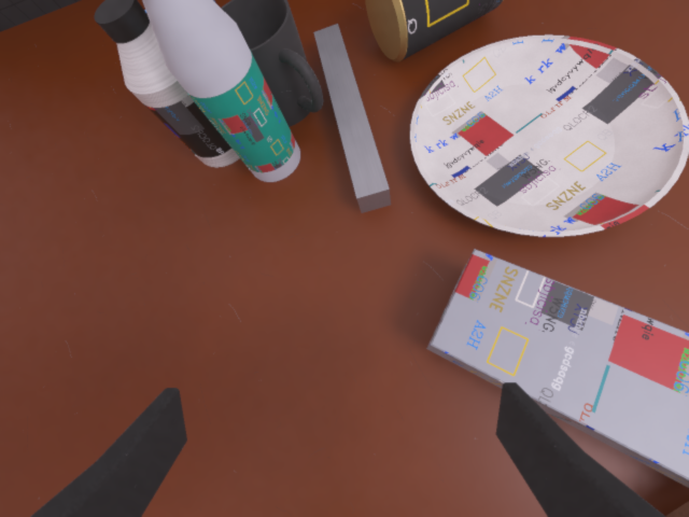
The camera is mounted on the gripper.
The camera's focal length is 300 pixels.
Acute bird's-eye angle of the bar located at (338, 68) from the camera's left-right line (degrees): 78
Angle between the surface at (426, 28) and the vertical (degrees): 1
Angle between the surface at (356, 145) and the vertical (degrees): 90
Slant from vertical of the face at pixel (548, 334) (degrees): 90
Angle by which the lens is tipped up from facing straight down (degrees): 23
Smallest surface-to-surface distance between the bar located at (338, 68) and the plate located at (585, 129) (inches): 1.0
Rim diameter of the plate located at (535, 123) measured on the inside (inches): 7.0
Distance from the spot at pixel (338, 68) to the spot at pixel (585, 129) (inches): 8.4
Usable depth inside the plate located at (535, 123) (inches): 0.7
